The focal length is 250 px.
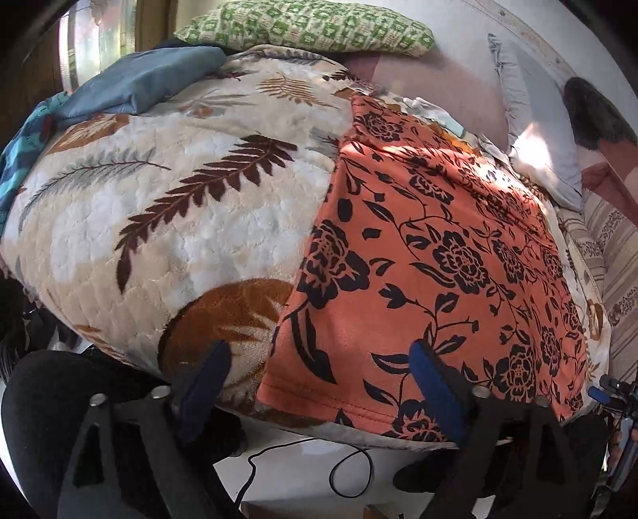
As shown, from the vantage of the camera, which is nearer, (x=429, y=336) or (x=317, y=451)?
(x=429, y=336)

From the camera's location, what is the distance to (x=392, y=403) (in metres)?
0.142

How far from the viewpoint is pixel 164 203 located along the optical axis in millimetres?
168

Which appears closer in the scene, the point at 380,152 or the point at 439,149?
the point at 380,152

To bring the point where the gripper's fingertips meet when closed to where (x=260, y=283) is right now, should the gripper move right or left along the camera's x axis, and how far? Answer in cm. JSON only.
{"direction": "left", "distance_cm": 3.8}

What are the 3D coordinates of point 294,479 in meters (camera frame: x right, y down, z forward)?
(-0.054, 0.453, 0.400)

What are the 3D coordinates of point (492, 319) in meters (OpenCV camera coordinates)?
(0.165, 0.042, 0.187)

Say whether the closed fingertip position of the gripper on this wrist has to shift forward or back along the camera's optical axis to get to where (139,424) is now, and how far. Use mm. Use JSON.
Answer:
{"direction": "back", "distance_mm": 84}

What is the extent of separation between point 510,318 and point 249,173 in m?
0.297

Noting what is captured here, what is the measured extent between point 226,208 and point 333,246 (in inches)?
3.56

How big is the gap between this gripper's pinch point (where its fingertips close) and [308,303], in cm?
2.6

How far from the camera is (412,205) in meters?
0.229

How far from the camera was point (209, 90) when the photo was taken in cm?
30.3

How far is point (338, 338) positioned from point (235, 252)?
0.092 meters

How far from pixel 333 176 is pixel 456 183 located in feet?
0.734

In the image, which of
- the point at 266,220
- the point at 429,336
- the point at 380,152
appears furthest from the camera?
the point at 380,152

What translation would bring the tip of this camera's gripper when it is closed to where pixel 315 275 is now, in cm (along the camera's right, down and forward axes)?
(-0.2, -3.5, 2.6)

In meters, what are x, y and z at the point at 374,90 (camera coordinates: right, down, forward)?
(0.133, -0.438, 0.449)

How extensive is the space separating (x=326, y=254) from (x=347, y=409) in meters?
0.104

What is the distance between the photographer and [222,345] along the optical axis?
0.095 m

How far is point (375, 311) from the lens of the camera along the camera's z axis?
0.164m

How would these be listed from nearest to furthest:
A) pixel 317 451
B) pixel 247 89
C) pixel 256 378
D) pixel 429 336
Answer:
pixel 256 378 < pixel 429 336 < pixel 247 89 < pixel 317 451

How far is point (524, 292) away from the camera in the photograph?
226 millimetres

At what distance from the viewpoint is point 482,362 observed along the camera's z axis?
0.545ft

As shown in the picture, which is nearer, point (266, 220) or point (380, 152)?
point (266, 220)

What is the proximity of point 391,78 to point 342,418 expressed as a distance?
733 millimetres

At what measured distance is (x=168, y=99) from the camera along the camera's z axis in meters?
0.267
